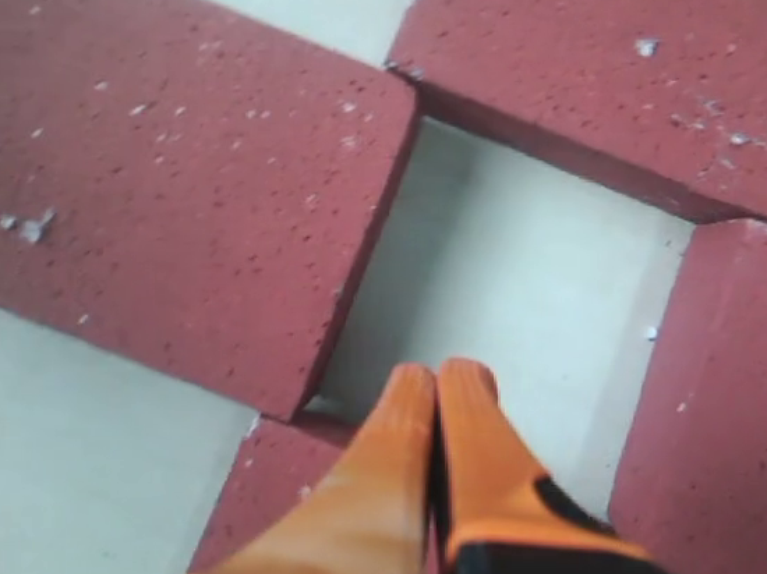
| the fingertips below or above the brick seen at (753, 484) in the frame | above |
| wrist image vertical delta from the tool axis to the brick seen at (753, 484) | down 3.1 in |
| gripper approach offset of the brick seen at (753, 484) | 2.9 in |
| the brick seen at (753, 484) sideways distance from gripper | right 3.9 in |
